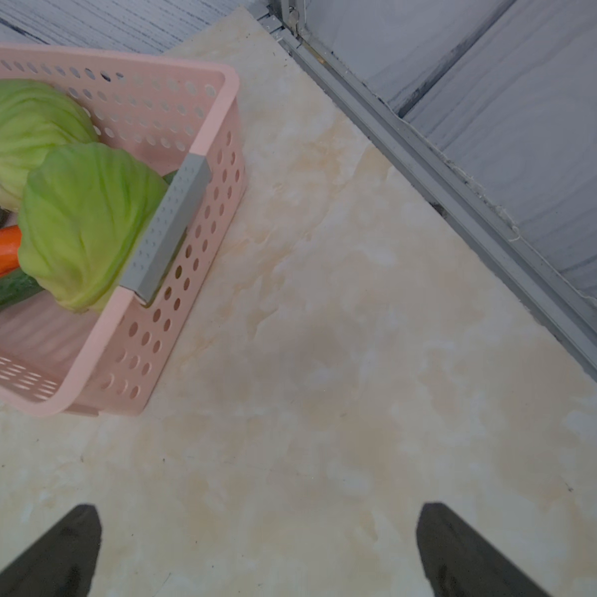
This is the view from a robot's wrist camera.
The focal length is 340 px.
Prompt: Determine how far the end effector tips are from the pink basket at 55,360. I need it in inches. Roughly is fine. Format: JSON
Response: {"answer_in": 8}

